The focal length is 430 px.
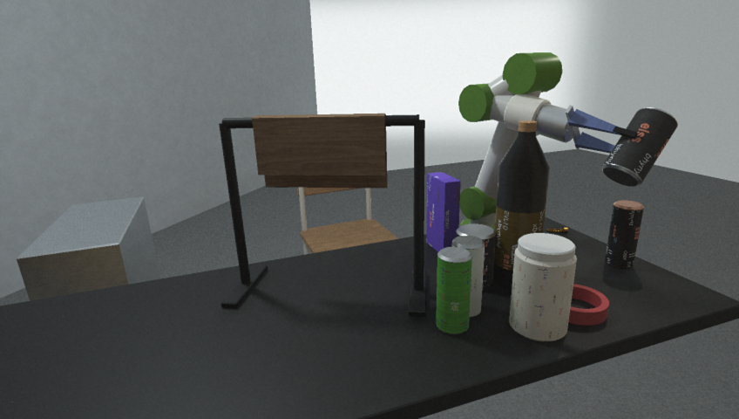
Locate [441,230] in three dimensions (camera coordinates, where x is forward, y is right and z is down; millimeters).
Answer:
(961, 161, 48)

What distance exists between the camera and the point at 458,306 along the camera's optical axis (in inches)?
26.32

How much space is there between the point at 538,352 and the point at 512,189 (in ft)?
0.908

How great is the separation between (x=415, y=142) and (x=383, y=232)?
5.126ft

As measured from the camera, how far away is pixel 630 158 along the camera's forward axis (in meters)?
0.701

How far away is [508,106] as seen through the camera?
85.7cm

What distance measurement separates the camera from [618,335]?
0.674m

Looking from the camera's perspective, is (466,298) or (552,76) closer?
(466,298)

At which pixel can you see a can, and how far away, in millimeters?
(624,234), 861 millimeters

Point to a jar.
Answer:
(542, 286)

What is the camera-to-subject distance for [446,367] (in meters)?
0.615

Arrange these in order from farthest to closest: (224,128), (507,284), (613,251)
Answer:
(613,251) > (507,284) > (224,128)

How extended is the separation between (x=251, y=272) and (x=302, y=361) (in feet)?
1.025

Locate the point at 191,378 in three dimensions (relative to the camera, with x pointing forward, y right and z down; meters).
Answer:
(0.611, -0.254, 0.240)

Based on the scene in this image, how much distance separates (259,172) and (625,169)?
61.8 cm

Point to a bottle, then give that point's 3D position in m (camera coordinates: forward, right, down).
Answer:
(519, 199), at (0.763, 0.267, -0.018)

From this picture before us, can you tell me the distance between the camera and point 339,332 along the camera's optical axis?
2.317 feet

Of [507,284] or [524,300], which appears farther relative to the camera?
[507,284]

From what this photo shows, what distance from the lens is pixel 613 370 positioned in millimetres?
1876

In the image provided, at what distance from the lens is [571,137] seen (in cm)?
81.9
